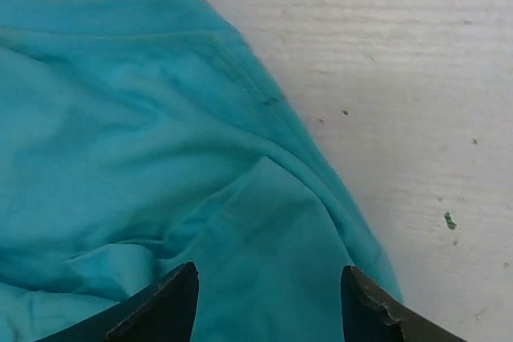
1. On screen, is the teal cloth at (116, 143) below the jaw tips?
No.
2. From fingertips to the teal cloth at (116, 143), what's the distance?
Approx. 3.6 in.
